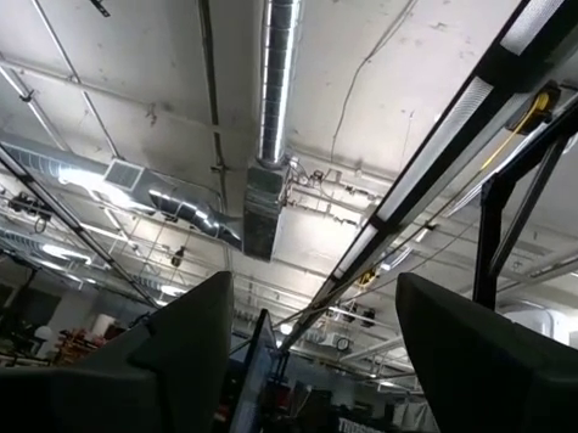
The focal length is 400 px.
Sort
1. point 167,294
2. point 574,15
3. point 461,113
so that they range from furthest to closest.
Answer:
1. point 167,294
2. point 461,113
3. point 574,15

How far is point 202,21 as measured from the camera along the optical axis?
2.33 meters

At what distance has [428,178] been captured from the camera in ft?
6.04

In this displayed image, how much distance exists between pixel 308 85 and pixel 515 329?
2618 millimetres

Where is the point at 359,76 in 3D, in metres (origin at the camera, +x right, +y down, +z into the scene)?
(0.420, -0.842, 2.373)

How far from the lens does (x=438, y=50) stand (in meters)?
2.10

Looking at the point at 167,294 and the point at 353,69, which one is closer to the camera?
the point at 353,69

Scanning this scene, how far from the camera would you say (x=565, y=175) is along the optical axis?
2602 mm

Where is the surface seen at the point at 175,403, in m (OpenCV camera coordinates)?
(-0.019, 0.031, 0.064)

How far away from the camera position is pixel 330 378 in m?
5.57

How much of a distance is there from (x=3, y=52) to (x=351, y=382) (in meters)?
5.45

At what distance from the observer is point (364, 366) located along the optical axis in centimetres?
579.3

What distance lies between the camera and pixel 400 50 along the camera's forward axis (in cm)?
215.6

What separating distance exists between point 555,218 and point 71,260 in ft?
19.00

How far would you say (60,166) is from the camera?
12.364 ft

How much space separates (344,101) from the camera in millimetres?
2569

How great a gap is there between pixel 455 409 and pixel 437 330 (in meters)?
0.01

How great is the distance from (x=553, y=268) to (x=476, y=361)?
157.56 inches

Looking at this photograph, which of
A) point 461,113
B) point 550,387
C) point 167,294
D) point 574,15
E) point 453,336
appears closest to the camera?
point 550,387

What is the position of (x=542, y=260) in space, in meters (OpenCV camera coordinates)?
(2.182, 0.384, 3.418)

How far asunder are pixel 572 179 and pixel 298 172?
1.93 m

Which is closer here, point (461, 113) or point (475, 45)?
point (461, 113)

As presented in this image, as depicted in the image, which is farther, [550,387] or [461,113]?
[461,113]
